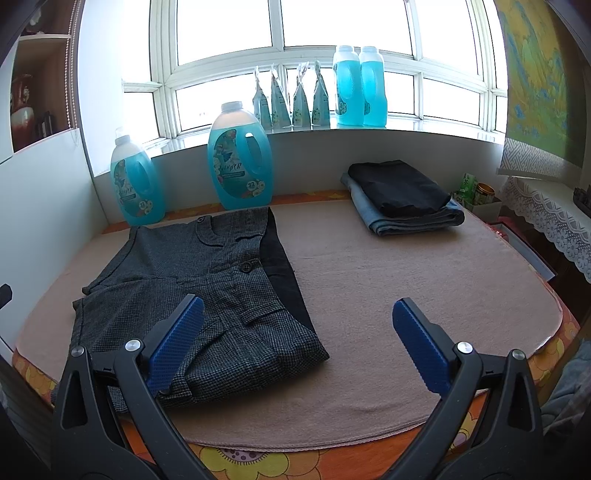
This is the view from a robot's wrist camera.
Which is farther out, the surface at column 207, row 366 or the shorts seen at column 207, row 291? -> the shorts seen at column 207, row 291
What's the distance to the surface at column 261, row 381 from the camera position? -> 181 mm
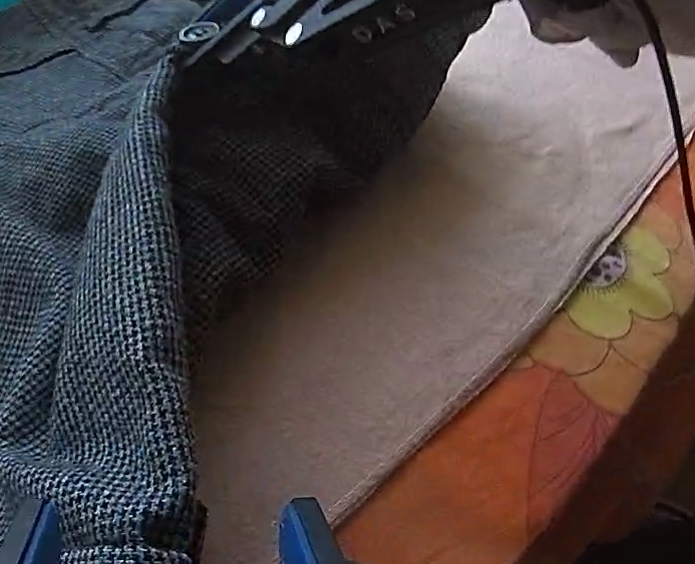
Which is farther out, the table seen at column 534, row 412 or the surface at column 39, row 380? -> the table seen at column 534, row 412
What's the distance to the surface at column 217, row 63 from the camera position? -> 219 mm
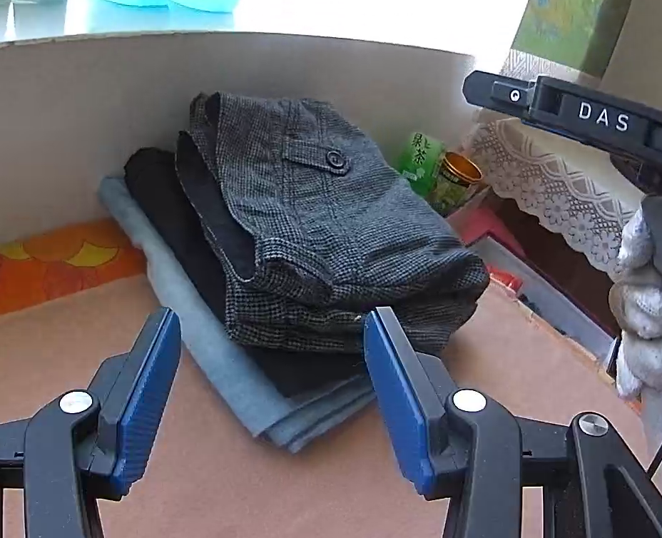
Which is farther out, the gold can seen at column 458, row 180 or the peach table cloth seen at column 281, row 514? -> the gold can
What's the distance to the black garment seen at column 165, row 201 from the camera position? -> 320 mm
